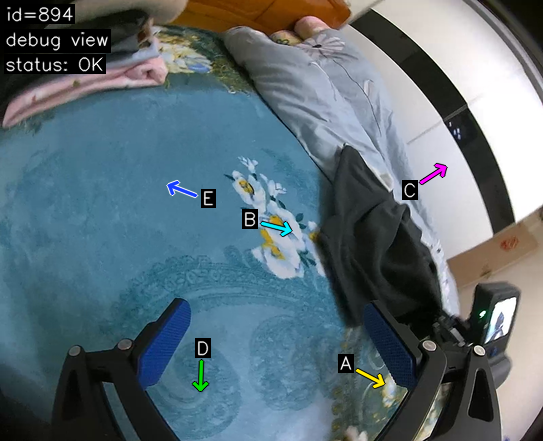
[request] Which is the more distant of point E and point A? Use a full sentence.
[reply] Of point E and point A, the one farther from the camera is point A.
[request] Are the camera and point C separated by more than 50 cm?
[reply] Yes.
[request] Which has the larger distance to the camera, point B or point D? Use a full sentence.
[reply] Measured from the camera, the farther of point B and point D is point B.
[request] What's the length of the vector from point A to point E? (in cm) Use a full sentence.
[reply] Point A and point E are 47.9 cm apart.
